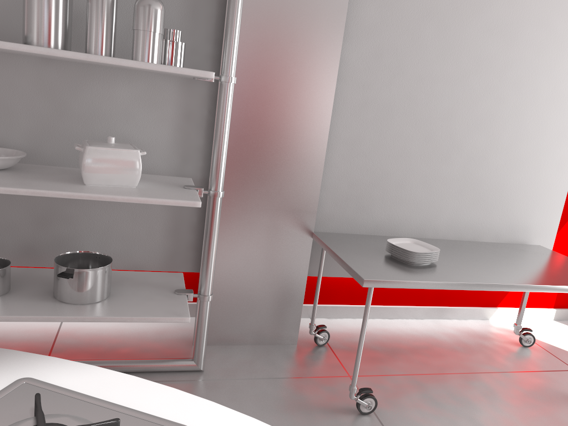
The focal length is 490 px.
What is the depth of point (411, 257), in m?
2.448
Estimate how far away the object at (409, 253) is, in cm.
245.3
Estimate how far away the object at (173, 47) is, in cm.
210.3
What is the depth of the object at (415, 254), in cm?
245.1
